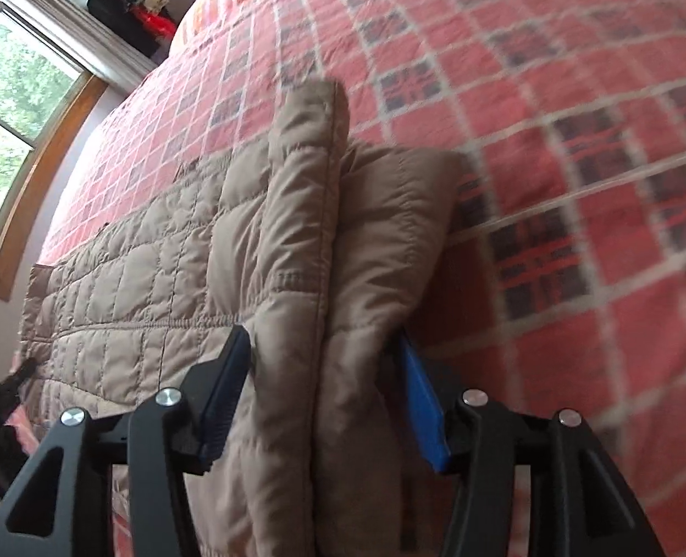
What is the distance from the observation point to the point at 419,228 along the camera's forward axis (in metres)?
0.125

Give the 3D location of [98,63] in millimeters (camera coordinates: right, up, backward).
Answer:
(-1390, 1205, -1240)

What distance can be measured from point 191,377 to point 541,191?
0.160 m

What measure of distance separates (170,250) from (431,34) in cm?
24.4

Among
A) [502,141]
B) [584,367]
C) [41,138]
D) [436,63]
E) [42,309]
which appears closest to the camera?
[584,367]

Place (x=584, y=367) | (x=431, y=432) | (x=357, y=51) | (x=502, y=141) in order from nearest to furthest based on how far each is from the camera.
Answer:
1. (x=431, y=432)
2. (x=584, y=367)
3. (x=502, y=141)
4. (x=357, y=51)

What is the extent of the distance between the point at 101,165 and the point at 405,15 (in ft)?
2.018

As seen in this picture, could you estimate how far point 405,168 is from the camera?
137 millimetres

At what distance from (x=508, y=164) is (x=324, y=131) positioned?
92 mm

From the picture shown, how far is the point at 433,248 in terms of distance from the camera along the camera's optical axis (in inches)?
4.94

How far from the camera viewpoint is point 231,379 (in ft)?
0.310

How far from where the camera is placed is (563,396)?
106 mm

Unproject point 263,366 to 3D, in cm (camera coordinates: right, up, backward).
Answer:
(-2.6, -3.0, -10.8)

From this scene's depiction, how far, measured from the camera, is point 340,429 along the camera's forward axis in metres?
0.099

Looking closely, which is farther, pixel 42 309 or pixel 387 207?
pixel 42 309

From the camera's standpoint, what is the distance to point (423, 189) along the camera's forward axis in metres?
0.131

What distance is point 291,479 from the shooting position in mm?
94

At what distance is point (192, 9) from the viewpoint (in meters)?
1.088

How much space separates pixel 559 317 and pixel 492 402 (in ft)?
0.214

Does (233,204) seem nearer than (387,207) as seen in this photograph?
No

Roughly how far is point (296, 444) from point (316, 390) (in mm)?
19

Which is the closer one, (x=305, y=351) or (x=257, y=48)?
(x=305, y=351)

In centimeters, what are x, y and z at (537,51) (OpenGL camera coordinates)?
(12.8, 13.9, -15.1)
